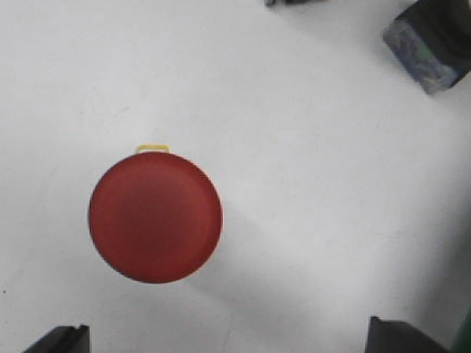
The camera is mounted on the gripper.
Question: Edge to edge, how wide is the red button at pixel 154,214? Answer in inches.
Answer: Approx. 1.5 inches

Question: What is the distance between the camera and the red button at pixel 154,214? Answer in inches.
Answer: Approx. 6.0 inches

